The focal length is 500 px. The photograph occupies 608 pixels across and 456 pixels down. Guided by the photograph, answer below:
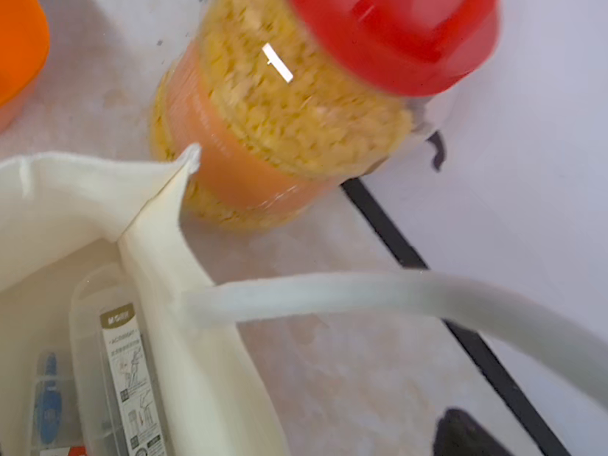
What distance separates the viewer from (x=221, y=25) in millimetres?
239

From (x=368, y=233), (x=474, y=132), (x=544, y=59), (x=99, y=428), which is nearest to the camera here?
(x=99, y=428)

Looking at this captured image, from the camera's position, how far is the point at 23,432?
0.797 ft

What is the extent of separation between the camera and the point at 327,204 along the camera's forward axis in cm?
41.0

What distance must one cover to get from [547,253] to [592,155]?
3.38 inches

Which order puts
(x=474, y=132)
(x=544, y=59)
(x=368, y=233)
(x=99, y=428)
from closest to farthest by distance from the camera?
1. (x=99, y=428)
2. (x=544, y=59)
3. (x=474, y=132)
4. (x=368, y=233)

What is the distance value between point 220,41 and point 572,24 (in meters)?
0.219

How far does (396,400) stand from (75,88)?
1.019 ft

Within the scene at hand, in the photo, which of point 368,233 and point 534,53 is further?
point 368,233

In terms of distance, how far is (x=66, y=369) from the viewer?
25.9 cm

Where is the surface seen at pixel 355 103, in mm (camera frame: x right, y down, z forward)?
(22, -55, 235)

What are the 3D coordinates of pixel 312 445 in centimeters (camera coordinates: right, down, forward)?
(0.1, 13.0, 34.8)

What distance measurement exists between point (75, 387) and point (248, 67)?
18.0 cm

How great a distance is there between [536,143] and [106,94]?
11.99 inches

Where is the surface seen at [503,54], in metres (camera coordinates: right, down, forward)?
(0.130, -0.112, 0.353)

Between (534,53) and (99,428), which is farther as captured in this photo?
(534,53)

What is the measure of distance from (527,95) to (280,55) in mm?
210

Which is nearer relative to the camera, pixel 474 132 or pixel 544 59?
pixel 544 59

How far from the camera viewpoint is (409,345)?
41.2 cm

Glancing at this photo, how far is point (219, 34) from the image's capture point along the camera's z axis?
242mm

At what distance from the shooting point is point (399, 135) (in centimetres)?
27.4

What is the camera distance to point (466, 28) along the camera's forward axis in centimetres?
19.4

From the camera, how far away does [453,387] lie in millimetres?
425
